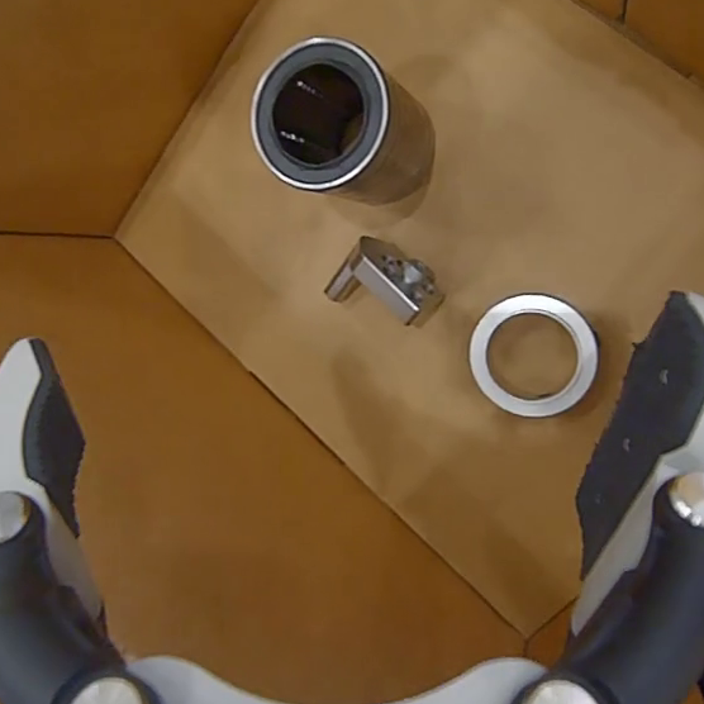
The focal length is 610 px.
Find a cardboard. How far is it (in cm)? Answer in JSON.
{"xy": [589, 177], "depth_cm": 24.3}
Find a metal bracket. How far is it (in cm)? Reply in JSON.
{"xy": [375, 265], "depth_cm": 25.4}
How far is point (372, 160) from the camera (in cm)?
20.5
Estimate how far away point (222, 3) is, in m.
0.272
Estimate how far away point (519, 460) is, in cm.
26.1
